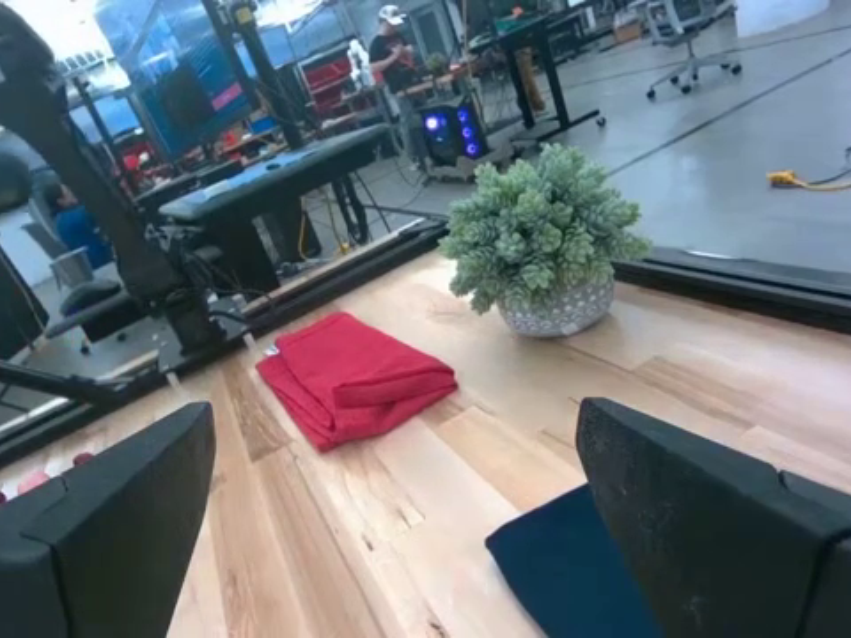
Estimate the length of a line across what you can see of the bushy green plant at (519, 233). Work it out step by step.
True span ≈ 13.1 cm
Endpoints: (448, 255), (624, 201)
Span in the image = √((624 - 448)² + (255 - 201)²) = 184 px
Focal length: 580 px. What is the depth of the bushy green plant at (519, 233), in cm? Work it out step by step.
Distance from the camera = focal length × true span / span in the image = 580 × 13.1 / 184 = 41.3 cm
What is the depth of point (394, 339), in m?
0.566
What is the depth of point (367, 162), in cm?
127.4
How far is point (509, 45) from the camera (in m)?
4.143
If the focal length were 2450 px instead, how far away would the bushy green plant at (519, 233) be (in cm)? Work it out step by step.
Distance from the camera = focal length × true span / span in the image = 2450 × 13.1 / 184 = 174.4 cm
